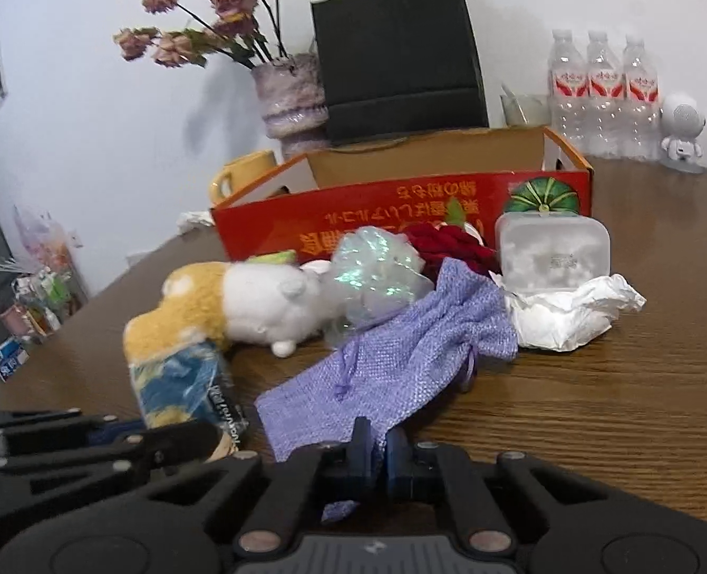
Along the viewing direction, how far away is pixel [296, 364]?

0.232 m

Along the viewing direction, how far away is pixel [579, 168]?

0.261 m

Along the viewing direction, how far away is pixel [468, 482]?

0.073 m

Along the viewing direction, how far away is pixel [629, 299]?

0.158 m

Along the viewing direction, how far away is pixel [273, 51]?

0.651 m

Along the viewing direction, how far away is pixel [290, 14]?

0.644 m

